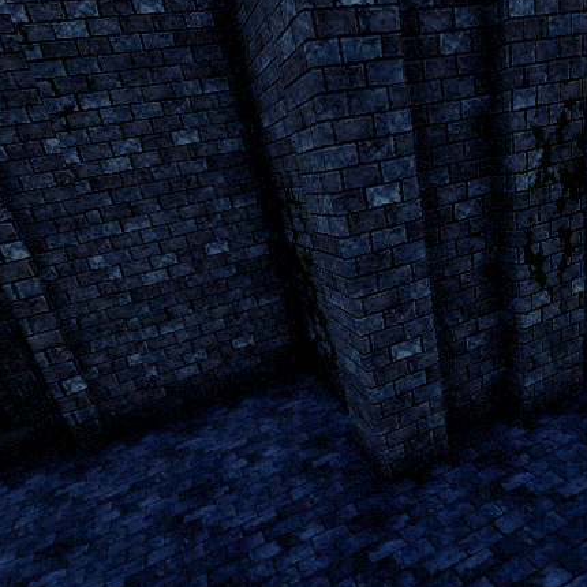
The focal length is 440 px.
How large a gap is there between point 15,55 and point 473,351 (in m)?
6.34

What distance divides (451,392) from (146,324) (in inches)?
174

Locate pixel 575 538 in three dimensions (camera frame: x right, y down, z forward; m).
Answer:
(2.36, 2.05, 3.31)

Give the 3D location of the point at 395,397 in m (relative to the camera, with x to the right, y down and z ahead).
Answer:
(1.04, 1.06, 4.25)

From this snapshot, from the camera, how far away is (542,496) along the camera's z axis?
3.79m

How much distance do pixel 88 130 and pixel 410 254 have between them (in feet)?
14.8

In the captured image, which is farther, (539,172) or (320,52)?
(539,172)

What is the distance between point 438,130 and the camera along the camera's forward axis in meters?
4.13

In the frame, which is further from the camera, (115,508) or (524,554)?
(115,508)

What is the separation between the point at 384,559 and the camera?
11.9 feet

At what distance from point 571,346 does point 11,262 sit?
7.02 metres

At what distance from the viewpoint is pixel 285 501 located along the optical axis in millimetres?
4587

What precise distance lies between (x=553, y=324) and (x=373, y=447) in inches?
98.2

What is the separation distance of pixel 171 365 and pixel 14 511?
2.56 metres

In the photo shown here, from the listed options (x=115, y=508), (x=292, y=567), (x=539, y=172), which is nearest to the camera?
(x=292, y=567)

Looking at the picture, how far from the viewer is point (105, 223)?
6.26 meters

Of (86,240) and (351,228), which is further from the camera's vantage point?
(86,240)

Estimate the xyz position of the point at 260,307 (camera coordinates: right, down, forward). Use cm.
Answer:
(-50, 25, 712)

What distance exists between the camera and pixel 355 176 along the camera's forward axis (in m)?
3.67

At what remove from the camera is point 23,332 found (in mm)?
6189

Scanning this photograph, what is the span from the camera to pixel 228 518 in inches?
180

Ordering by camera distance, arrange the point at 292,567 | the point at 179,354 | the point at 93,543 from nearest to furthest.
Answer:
the point at 292,567 < the point at 93,543 < the point at 179,354

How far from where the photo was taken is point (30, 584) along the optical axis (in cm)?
439
